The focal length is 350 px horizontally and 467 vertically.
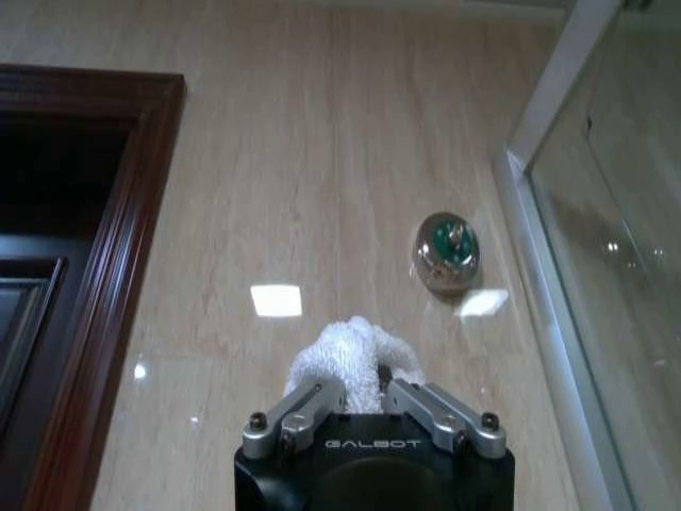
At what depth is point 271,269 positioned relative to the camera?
0.455m

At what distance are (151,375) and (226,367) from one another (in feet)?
0.269

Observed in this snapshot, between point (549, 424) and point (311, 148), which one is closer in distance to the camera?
point (549, 424)

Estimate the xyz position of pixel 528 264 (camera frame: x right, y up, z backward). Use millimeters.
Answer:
(252, -3, -471)

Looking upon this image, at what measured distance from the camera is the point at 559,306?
0.428 meters

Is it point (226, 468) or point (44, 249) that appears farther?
point (44, 249)

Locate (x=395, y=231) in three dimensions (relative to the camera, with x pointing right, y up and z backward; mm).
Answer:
(74, 32, -494)

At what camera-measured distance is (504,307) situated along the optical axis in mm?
455

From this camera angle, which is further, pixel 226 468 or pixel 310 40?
pixel 310 40

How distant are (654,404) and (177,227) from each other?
57.7 cm

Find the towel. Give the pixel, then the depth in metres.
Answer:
(354, 357), 0.179 metres

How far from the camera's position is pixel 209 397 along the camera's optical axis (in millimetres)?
382

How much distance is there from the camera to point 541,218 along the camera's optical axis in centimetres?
47.5

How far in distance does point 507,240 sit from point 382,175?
0.197 m

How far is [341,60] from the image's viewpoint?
0.652m

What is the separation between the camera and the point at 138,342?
40.2cm

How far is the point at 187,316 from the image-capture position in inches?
16.51

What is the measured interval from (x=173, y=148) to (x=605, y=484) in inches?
24.98
